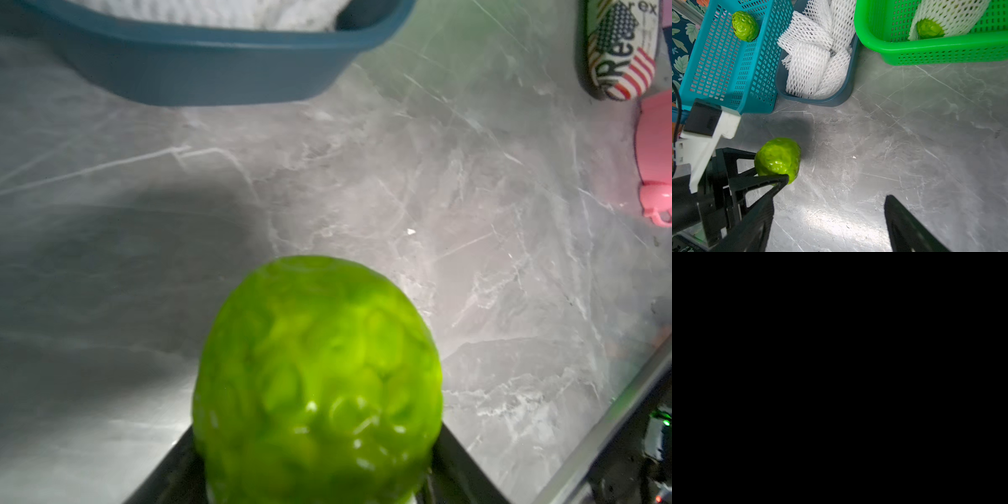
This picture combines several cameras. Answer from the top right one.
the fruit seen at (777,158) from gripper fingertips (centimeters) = 14.0
